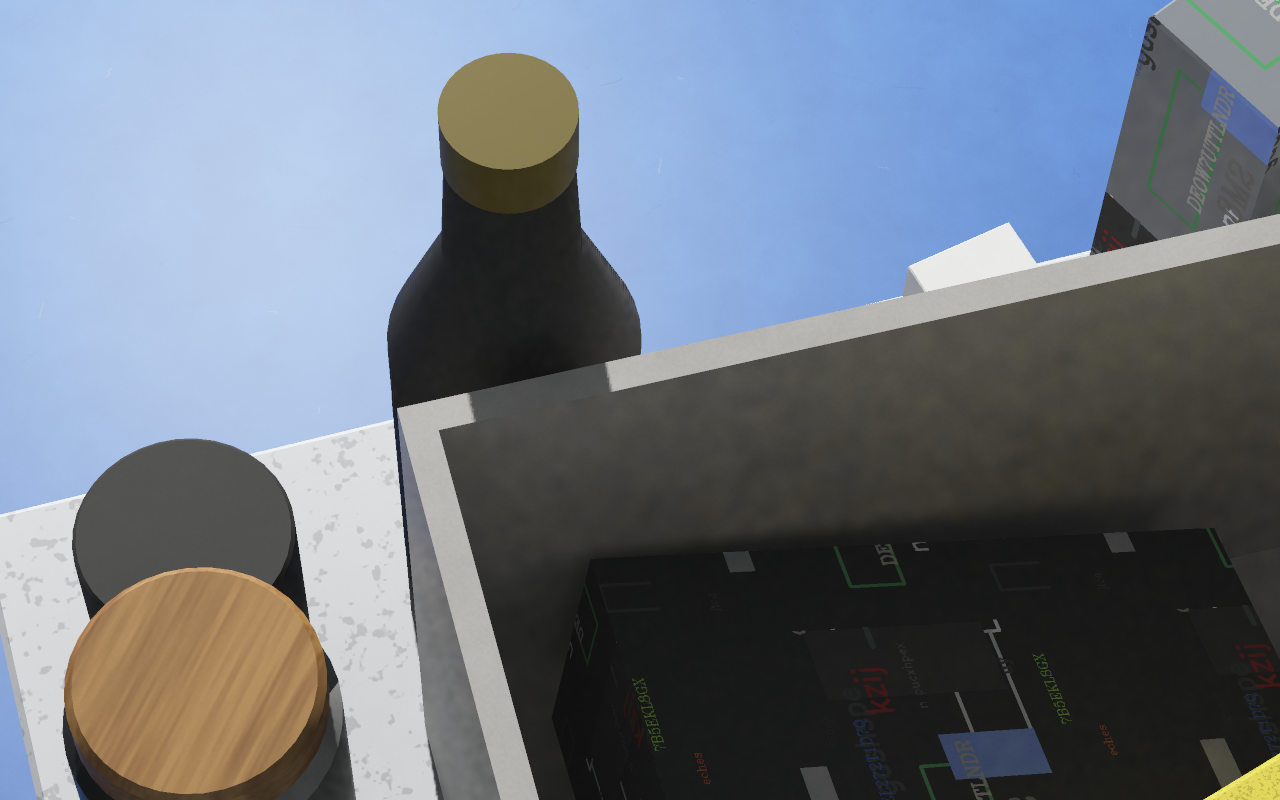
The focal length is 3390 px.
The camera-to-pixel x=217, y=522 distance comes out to 85.5 cm.
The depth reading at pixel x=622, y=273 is 193.3 cm.
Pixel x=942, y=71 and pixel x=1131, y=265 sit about 124.5 cm from each other.
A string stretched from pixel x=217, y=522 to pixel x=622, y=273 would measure 108.7 cm.
